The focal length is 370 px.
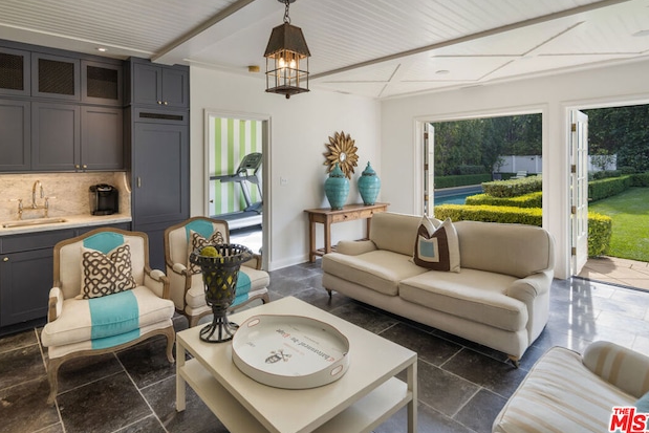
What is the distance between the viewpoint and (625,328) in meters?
3.27

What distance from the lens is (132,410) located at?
2.22 metres

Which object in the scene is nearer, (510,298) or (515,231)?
(510,298)

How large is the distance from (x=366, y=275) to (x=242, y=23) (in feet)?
7.86

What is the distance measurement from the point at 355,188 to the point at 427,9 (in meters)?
3.78

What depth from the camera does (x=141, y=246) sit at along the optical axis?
124 inches

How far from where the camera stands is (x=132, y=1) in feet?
8.40

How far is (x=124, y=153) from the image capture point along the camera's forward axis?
4036 millimetres

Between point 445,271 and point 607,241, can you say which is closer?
point 445,271

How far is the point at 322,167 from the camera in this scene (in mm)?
5786

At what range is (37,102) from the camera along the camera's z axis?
3.45 metres

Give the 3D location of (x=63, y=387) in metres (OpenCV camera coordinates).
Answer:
(-1.75, 1.14, 2.46)

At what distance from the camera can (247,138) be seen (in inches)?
338

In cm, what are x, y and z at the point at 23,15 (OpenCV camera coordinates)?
(-226, -151, 277)

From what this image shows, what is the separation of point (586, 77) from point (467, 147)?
233 inches

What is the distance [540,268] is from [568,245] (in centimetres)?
217

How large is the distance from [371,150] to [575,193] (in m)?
3.16

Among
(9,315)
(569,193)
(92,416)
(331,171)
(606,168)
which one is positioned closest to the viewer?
(92,416)

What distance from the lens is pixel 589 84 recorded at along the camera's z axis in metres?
4.43

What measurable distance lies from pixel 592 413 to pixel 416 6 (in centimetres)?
266

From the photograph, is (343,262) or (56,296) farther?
(343,262)

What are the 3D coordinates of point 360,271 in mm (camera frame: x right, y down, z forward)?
(350, 537, 3626)

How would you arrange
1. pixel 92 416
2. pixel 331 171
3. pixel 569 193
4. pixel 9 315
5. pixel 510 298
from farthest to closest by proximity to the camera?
pixel 331 171, pixel 569 193, pixel 9 315, pixel 510 298, pixel 92 416
